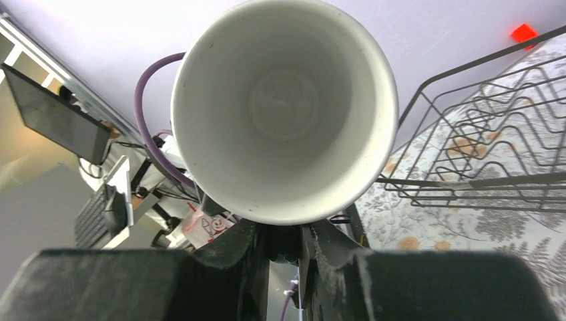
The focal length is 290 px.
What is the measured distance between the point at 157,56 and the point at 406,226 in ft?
2.08

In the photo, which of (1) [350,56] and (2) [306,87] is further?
(2) [306,87]

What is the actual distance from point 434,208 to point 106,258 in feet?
1.64

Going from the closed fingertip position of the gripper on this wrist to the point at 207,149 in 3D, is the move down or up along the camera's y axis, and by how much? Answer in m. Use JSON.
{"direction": "up", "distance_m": 0.023}

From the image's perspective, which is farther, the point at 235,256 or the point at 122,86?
the point at 122,86

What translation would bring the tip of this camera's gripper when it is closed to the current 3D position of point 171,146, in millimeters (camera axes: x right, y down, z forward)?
(-174, -45, 292)

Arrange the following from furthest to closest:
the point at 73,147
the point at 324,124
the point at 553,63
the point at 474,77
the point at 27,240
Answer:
the point at 27,240, the point at 73,147, the point at 474,77, the point at 553,63, the point at 324,124

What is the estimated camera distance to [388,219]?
52.0 cm

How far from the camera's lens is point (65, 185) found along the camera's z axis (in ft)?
6.68

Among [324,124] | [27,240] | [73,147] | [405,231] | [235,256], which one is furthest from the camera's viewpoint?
[27,240]

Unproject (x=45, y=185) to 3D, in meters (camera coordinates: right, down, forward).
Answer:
(-1.652, 0.149, 1.963)

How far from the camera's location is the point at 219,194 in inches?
3.65

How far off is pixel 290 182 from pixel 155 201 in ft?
2.49

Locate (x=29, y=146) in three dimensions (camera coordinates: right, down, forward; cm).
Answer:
(-217.6, -15.0, 241.7)

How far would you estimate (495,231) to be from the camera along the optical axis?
14.24 inches

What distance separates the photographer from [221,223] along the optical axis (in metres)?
0.75

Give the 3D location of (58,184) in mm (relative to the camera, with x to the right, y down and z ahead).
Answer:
(-1604, 148, 2013)

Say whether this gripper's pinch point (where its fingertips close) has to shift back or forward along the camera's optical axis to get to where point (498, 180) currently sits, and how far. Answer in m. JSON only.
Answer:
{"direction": "forward", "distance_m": 0.135}

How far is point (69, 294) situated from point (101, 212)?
0.82 m

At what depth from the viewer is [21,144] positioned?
7.917 ft

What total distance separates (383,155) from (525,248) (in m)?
0.35

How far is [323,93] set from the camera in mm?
117

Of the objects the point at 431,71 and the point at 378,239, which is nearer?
the point at 378,239

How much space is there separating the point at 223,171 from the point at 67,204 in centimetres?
237.9

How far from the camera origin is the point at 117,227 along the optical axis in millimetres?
643

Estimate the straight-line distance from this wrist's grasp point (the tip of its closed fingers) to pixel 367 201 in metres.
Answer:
0.49

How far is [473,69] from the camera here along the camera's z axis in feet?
2.14
